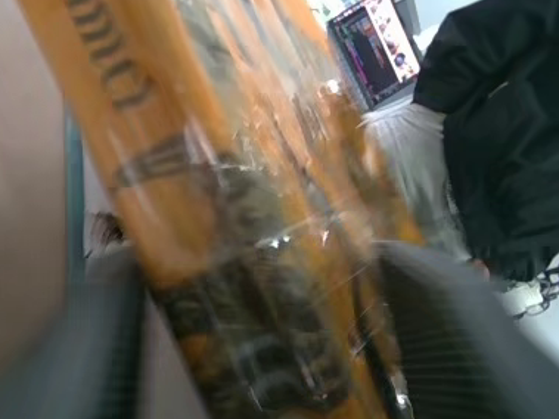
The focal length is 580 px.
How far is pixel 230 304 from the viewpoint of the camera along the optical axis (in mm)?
79

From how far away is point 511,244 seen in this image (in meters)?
0.953

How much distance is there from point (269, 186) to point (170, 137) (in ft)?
0.054

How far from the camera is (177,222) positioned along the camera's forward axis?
0.080m

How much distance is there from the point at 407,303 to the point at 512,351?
0.018 meters

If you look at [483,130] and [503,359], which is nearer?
[503,359]

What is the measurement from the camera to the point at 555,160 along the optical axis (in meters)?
0.897

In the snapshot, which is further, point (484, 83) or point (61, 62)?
point (484, 83)

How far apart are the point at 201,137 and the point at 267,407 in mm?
39

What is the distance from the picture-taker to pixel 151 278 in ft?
0.263

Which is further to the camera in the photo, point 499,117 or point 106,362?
point 499,117

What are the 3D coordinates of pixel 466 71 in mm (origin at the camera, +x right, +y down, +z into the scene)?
(277, -207, 911)

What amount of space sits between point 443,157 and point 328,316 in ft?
2.928

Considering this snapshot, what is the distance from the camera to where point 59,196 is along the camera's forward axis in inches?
6.25

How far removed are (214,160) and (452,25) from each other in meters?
0.917

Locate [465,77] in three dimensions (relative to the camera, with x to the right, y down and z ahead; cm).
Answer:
(27.6, -19.9, 91.4)

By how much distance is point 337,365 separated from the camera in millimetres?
84

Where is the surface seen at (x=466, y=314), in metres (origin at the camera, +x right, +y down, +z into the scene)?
(0.023, 0.013, 0.076)

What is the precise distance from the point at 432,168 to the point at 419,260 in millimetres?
881

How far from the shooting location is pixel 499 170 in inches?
35.94

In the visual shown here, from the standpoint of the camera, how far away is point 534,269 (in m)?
0.998
